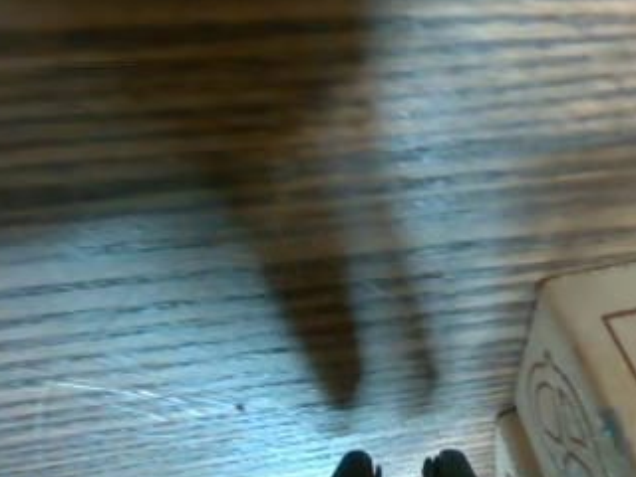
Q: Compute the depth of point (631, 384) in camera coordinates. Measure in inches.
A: The depth is 2.8 inches.
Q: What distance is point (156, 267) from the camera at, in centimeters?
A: The camera is 7.0 centimeters from point (156, 267).
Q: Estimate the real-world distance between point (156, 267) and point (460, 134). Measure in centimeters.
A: Looks like 3.5 centimeters.
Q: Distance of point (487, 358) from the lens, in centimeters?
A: 9.1 centimeters.
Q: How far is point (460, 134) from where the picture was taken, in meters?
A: The depth is 0.063 meters.
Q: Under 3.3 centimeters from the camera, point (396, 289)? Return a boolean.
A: false
